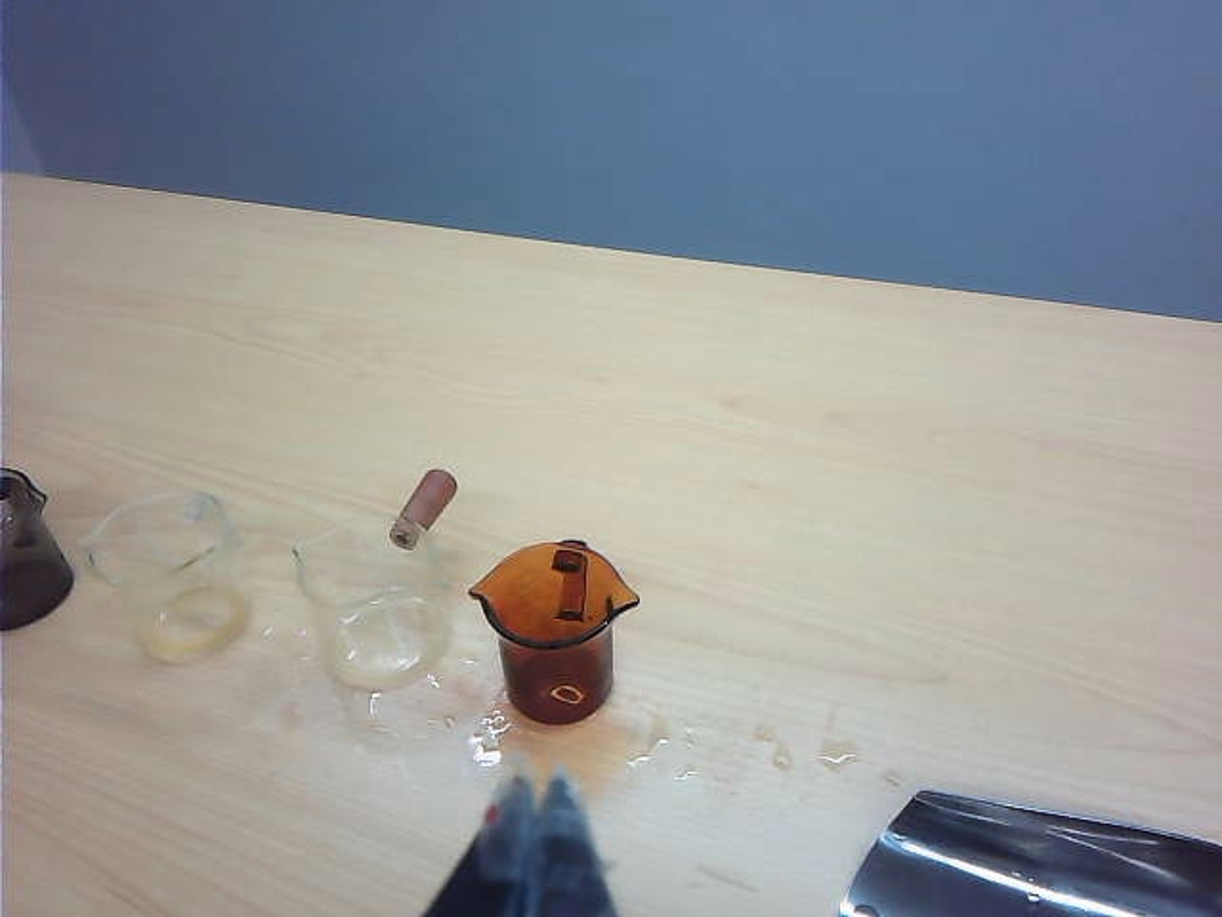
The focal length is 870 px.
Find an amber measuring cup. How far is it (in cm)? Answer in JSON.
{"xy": [554, 597], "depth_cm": 39.1}
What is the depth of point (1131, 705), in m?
0.394
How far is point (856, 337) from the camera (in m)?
0.634
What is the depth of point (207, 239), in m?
0.772
